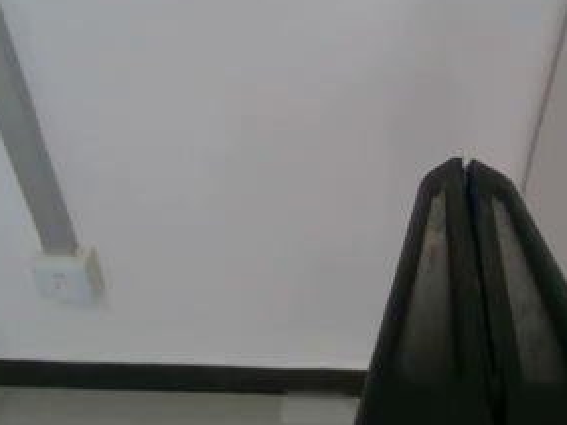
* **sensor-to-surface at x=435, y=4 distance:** 64.4 centimeters
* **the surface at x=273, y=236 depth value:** 87.8 centimeters
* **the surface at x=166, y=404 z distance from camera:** 111.1 centimeters
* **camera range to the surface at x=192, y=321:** 101.3 centimeters
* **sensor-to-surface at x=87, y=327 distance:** 104.3 centimeters
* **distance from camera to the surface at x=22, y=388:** 115.3 centimeters
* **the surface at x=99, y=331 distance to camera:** 104.8 centimeters
